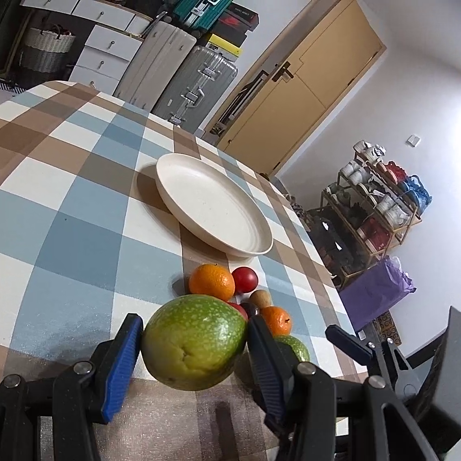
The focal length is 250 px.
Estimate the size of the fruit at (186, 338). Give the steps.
True span ≈ 4.3 cm
Edge pixels: (149, 319), (234, 364)
Span in pixels = √((234 − 149)² + (364 − 319)²) = 96 px
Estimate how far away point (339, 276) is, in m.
1.456
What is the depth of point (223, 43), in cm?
127.2
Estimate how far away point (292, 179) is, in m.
2.466
